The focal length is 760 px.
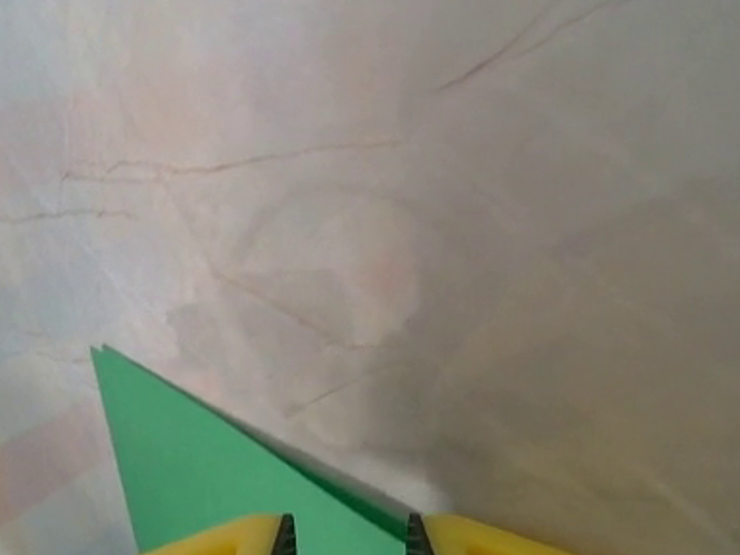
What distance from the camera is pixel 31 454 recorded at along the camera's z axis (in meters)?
0.198

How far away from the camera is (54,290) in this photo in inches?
5.90

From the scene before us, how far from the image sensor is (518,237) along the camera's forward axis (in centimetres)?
7.4

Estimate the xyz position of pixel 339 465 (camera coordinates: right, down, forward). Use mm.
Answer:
(-4, 27, 107)

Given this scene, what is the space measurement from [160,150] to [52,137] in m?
0.032

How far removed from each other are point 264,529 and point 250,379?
3.3 centimetres

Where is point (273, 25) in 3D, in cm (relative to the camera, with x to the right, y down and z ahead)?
(-1.1, -2.8, 8.4)

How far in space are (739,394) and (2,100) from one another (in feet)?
0.422

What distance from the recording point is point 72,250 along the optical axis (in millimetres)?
138

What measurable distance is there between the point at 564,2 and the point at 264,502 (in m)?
0.092

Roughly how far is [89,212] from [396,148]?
0.071 meters

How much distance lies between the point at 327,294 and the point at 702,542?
4.9 cm

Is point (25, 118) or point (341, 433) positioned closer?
point (341, 433)

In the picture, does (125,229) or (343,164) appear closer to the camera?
(343,164)

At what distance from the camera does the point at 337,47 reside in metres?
0.080

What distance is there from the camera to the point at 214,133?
0.323ft

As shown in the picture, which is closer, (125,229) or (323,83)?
(323,83)

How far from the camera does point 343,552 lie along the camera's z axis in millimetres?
113

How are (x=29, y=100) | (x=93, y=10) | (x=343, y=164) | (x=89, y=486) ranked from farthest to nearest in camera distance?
(x=89, y=486) > (x=29, y=100) > (x=93, y=10) > (x=343, y=164)

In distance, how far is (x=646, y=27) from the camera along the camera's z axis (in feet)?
0.194

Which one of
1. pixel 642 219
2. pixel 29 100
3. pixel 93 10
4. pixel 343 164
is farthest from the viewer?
pixel 29 100

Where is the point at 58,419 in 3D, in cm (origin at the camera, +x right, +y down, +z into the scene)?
(-7.3, 3.4, 17.5)

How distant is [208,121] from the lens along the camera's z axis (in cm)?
9.8
